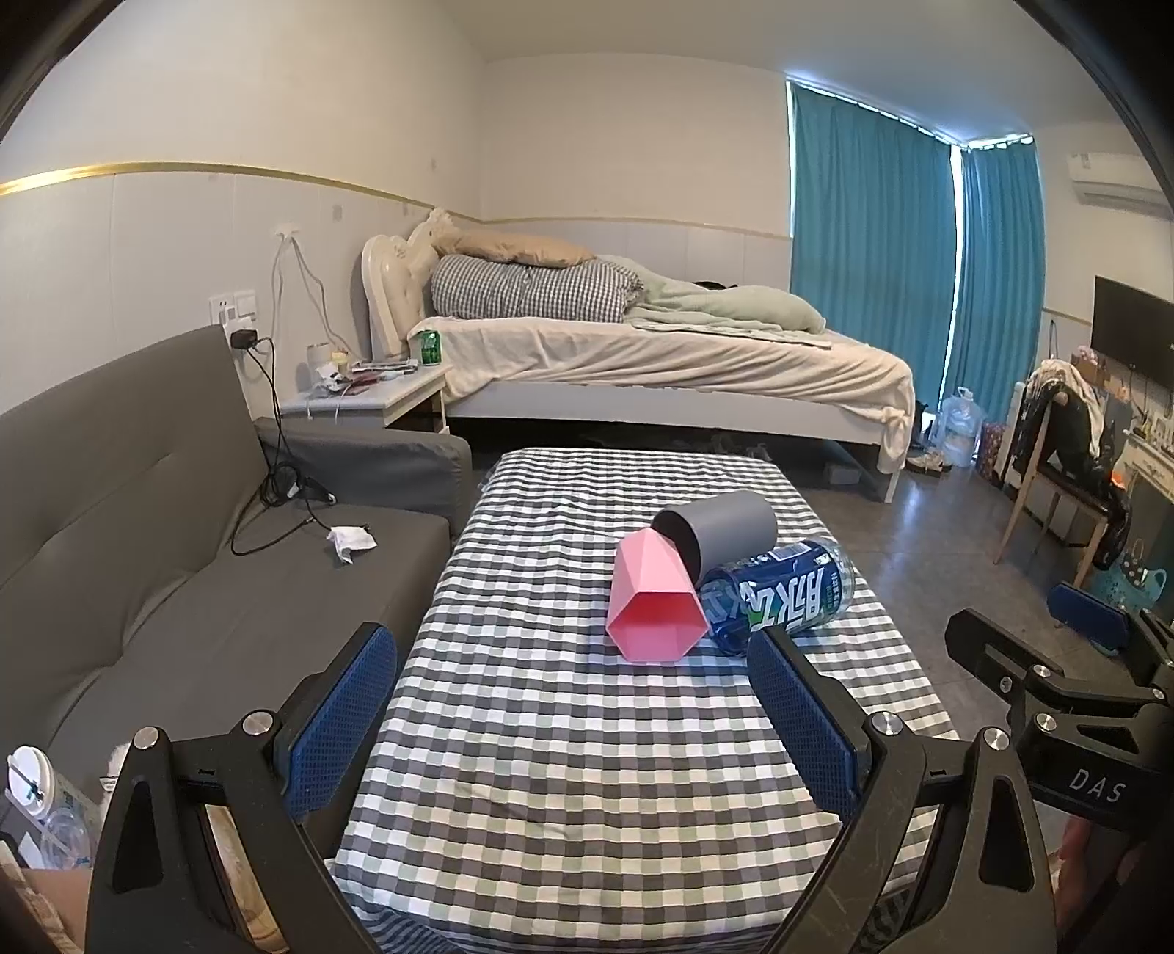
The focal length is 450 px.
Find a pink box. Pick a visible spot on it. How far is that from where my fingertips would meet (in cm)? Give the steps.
Where the fingertips would meet: at (568, 620), depth ≈ 13.1 cm
Pink box: at (654, 610), depth ≈ 28.6 cm
Ahead = object depth − fingertip depth = 28.6 − 13.1 = 15.5 cm
Right of the fingertips ≈ 5.5 cm
Down from the fingertips ≈ 3.6 cm
Distance = √(ahead² + right² + down²) = √(15.5² + 5.5² + 3.6²) = 16.8 cm
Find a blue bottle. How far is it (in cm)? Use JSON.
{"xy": [797, 588], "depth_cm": 27.8}
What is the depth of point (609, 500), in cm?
51.2
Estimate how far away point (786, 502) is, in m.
0.514
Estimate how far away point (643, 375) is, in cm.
149.3
